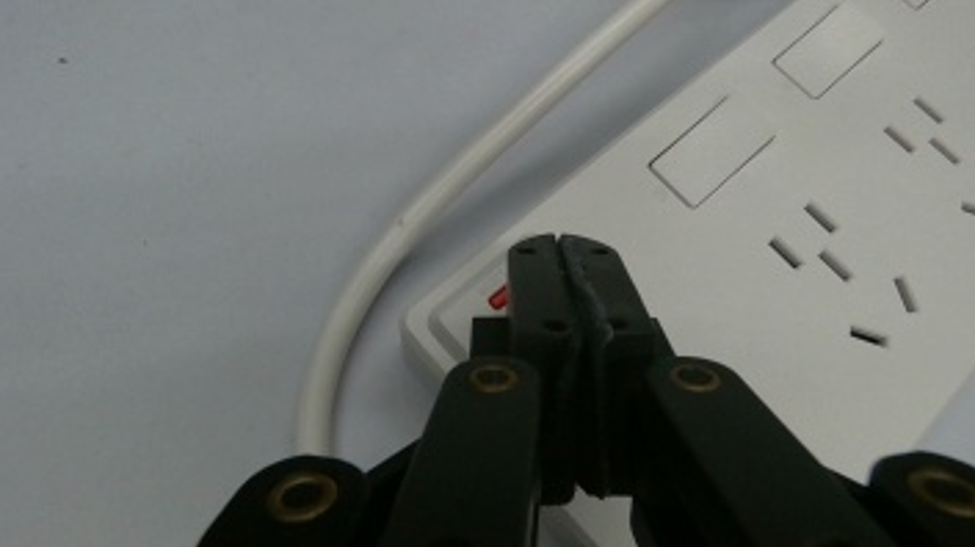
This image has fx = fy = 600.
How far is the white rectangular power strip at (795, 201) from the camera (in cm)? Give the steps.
Real size ≈ 8.6 cm
Edge pixels: (696, 77), (949, 394)
Size in the image = sqrt((949 - 696)^2 + (394 - 77)^2) = 406 px
Distance = focal length * real size / size in the image = 600 * 8.6 / 406 = 12.7 cm
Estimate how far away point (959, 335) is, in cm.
12.5
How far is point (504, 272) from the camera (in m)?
0.11
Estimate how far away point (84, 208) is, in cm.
14.0
